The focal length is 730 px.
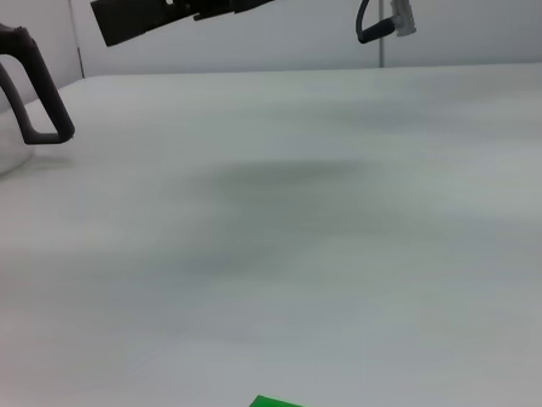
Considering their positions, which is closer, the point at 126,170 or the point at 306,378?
the point at 306,378

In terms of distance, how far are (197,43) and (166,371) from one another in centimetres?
66.4

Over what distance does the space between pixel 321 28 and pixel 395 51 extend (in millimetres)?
91

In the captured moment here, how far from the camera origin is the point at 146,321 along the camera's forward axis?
0.356 meters

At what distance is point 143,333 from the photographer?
345 mm

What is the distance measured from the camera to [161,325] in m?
0.351

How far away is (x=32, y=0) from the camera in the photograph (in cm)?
85.7

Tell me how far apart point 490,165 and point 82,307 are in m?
0.305

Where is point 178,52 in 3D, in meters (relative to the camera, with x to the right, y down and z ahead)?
(-0.116, -0.188, 0.929)

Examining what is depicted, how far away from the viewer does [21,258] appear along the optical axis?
43.6cm

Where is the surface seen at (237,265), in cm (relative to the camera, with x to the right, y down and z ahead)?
(-1.8, 3.5, 40.6)

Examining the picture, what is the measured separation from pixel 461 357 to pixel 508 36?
605mm

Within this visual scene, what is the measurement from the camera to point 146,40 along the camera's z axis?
93.4cm

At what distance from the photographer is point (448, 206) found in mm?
462

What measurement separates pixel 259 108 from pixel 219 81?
0.478 ft

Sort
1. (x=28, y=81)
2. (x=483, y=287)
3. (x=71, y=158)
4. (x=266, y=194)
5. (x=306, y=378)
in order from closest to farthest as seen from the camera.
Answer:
1. (x=306, y=378)
2. (x=483, y=287)
3. (x=266, y=194)
4. (x=71, y=158)
5. (x=28, y=81)

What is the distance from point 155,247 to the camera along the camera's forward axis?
43.7 cm

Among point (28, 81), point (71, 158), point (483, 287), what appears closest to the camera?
point (483, 287)

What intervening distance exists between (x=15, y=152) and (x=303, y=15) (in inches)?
15.56

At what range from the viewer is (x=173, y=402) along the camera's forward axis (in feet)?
0.962

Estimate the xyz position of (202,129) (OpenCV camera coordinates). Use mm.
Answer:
(-63, -68, 675)

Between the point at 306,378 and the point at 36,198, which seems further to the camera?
the point at 36,198

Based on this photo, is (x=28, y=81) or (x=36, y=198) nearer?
(x=36, y=198)
